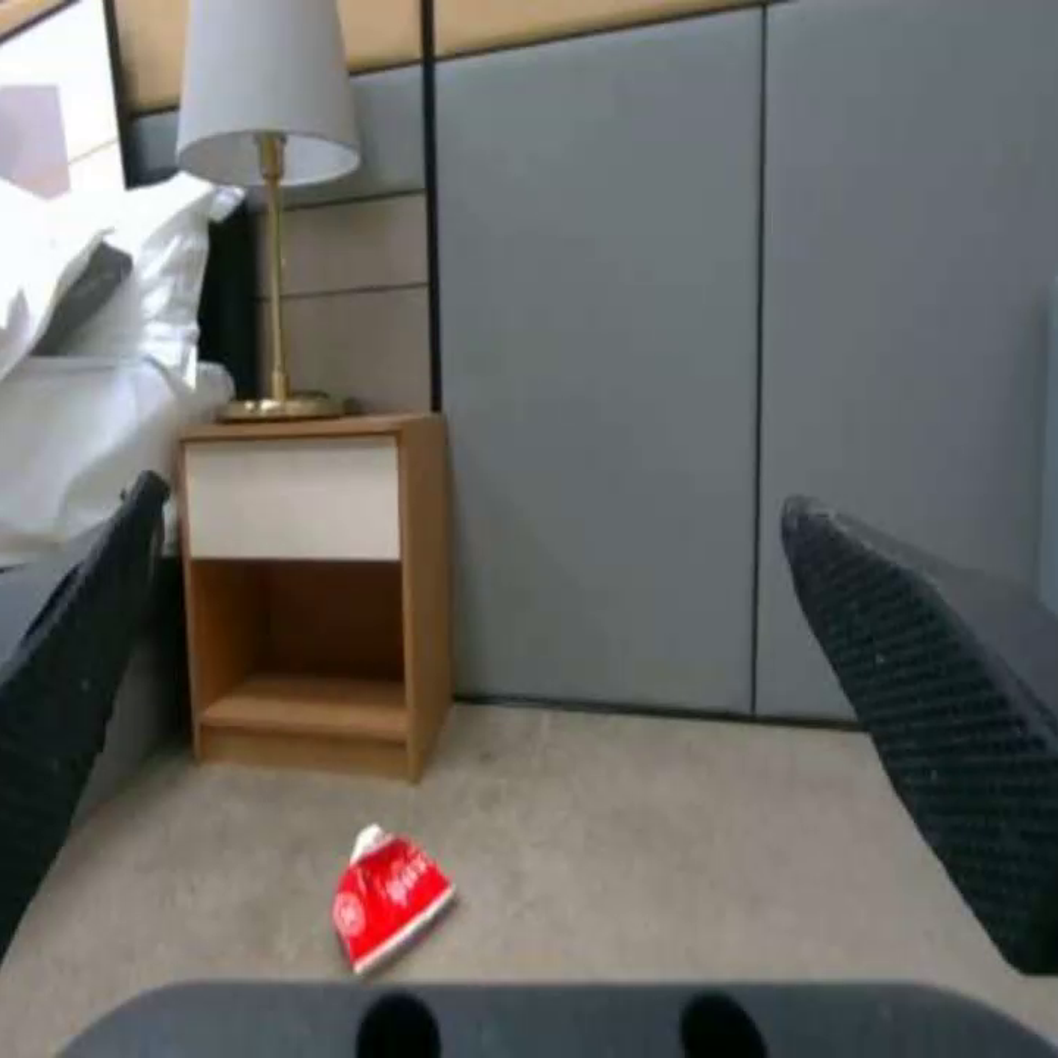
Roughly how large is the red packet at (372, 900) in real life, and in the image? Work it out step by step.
True span: about 13.4 cm
Edge pixels: (339, 934), (422, 851)
Span in the image = sqrt((422 - 339)^2 + (934 - 851)^2) = 117 px
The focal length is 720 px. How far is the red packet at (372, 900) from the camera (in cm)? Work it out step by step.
Depth = focal length * true span / span in the image = 720 * 13.4 / 117 = 82.5 cm
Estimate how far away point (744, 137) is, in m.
1.143
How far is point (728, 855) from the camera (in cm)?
86.7
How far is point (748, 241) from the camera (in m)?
1.158
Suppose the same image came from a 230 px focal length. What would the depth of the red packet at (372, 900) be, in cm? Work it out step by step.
Depth = focal length * true span / span in the image = 230 * 13.4 / 117 = 26.3 cm
